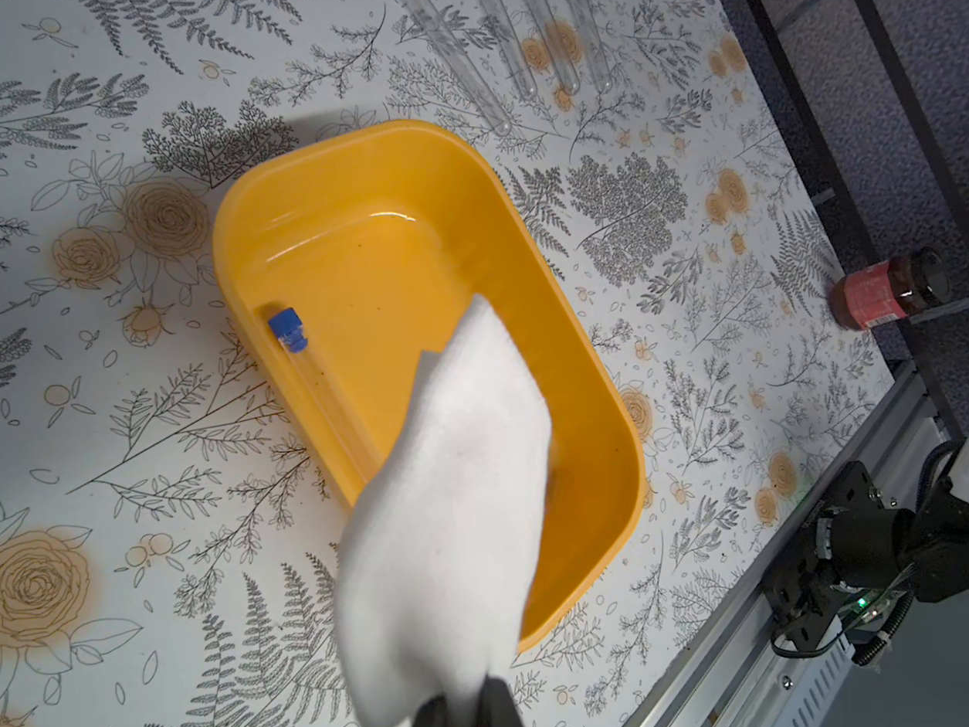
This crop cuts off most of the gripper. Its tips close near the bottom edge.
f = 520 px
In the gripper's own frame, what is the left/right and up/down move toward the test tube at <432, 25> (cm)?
1.8 centimeters to the left / 14.9 centimeters up.
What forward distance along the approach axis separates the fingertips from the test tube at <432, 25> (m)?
0.395 meters.
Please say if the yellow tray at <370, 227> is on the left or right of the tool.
Left.
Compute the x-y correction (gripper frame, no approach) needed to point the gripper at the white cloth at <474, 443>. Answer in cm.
0.3 centimeters to the right / 3.4 centimeters up.
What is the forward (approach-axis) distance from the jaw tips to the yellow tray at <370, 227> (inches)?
10.6 inches.
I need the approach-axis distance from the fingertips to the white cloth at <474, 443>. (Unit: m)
0.029 meters.
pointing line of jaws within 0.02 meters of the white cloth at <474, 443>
No.
